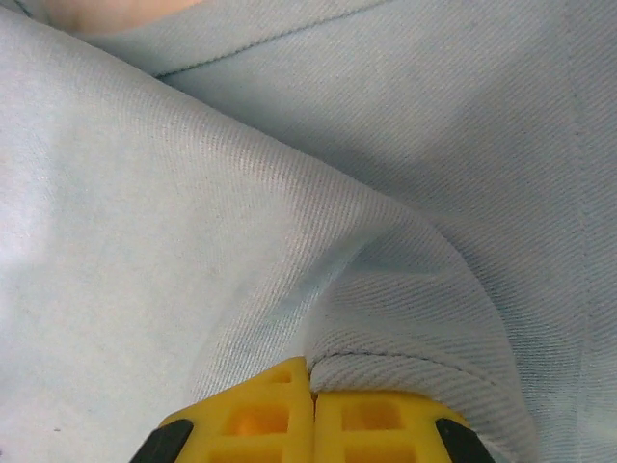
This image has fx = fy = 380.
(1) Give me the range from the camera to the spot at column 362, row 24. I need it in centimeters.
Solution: 10.9 centimeters.
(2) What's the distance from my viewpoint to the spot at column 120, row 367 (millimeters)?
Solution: 191 millimeters.
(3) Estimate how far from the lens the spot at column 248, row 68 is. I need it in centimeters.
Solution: 12.4 centimeters.
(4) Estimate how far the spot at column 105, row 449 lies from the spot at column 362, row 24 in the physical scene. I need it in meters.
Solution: 0.256 meters.
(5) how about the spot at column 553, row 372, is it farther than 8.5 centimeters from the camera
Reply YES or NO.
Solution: YES.
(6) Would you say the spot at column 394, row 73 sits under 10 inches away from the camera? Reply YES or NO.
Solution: YES.
